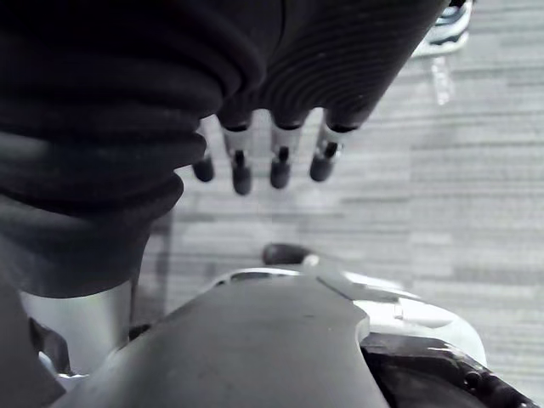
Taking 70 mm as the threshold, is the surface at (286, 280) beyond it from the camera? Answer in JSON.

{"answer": true}

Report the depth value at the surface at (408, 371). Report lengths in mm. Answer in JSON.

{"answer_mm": 98}

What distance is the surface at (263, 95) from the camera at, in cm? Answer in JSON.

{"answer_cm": 9.0}

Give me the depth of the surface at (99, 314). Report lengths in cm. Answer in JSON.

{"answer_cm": 6.1}

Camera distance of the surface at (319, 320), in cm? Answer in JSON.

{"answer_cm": 8.3}

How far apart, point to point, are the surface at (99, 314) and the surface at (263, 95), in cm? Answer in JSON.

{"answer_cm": 8.2}

